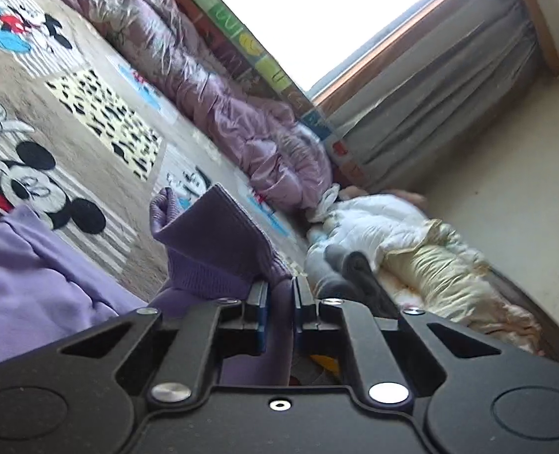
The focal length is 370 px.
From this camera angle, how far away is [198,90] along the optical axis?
49.55 inches

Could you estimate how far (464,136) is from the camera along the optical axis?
6.261 ft

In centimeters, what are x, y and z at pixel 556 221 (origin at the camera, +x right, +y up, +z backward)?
(124.5, 0.0, -131.9)

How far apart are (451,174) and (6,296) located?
214.5 cm

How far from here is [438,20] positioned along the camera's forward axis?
5.319 ft

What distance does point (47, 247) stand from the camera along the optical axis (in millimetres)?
305

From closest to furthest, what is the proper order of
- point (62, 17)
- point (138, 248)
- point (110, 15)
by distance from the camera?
point (138, 248)
point (62, 17)
point (110, 15)

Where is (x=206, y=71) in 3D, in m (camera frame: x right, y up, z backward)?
(-0.298, 0.625, -1.380)

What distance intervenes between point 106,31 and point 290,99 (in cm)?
91.6

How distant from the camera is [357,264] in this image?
0.506m

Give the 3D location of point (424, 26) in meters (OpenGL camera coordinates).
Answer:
(0.773, 1.045, -1.628)

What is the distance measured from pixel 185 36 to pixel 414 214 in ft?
3.798

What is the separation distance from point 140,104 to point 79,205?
586mm

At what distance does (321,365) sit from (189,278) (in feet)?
1.270

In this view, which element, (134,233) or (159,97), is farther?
(159,97)

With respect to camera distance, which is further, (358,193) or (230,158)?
(358,193)

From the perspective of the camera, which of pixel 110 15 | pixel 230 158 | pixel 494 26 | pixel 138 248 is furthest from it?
pixel 494 26

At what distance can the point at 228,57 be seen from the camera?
1.530 meters

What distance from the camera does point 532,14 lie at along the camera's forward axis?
1.529 m

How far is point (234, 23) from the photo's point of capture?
1.456m

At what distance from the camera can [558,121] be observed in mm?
1567

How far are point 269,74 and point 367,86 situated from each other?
0.516 meters

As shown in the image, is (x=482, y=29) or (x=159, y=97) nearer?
(x=159, y=97)
